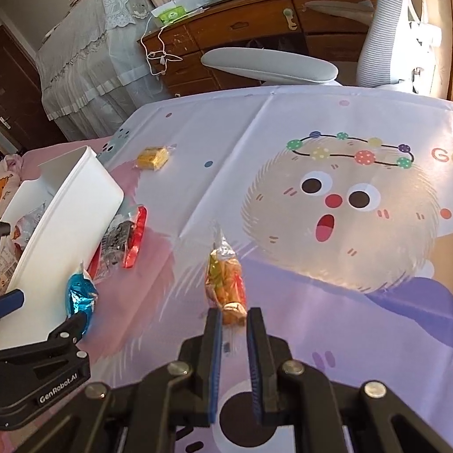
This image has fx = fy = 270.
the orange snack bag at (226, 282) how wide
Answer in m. Approximately 0.021 m
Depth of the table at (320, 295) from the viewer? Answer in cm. Approximately 17.8 cm
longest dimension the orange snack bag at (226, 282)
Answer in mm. Approximately 48 mm
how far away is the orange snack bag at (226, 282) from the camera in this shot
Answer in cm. Approximately 14.2 cm
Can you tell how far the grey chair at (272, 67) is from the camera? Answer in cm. Approximately 33.7 cm
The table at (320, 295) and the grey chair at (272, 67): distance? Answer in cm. Approximately 34.2 cm
